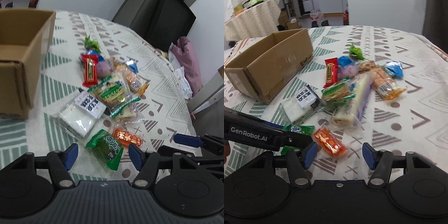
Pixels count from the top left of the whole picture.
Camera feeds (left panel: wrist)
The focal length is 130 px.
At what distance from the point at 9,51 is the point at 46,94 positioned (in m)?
0.149

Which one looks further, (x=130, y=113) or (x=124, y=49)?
(x=124, y=49)

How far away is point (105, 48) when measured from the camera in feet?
1.143

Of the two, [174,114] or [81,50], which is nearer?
[81,50]

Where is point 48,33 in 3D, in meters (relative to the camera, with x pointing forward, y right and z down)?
(0.172, -0.107, -0.137)

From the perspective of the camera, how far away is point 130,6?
1.041 m

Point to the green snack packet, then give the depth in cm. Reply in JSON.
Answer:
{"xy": [107, 148], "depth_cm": 16.2}

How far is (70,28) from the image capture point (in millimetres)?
328

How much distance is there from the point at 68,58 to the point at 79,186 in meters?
0.271

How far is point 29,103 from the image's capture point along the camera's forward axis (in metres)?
0.123

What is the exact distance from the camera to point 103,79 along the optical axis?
26.3 cm

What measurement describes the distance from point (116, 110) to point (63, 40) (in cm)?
24.2

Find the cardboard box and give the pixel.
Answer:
(2, 57)

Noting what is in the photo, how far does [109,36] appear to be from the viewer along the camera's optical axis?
15.56 inches

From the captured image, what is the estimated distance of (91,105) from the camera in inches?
7.46

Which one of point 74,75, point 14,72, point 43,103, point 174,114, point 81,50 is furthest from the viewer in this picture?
point 174,114

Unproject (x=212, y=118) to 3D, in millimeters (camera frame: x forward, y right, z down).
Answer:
(620, 636, 38)

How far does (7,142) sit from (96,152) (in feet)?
0.417

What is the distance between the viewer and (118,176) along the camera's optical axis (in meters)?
0.178
